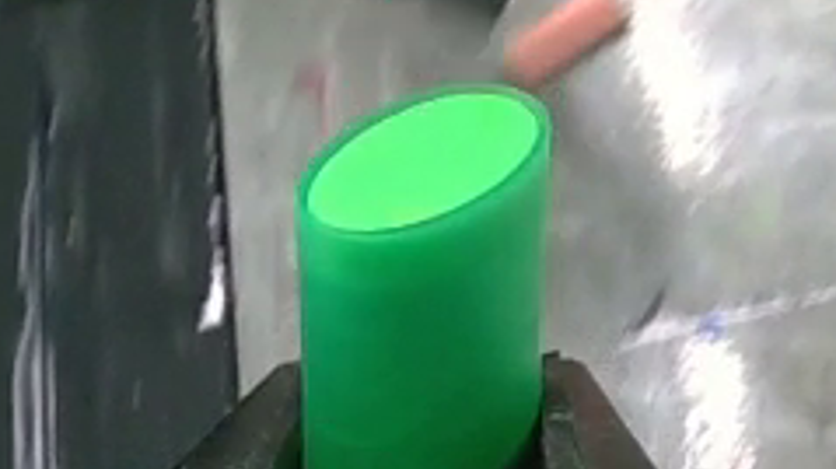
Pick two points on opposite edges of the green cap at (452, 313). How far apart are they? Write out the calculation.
Physical span ≈ 2.0 cm
Edge pixels: (302, 313), (540, 313)
Span in pixels = 540 - 302 = 238 px
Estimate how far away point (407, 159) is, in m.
0.108
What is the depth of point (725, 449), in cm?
30.7
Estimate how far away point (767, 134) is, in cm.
32.1
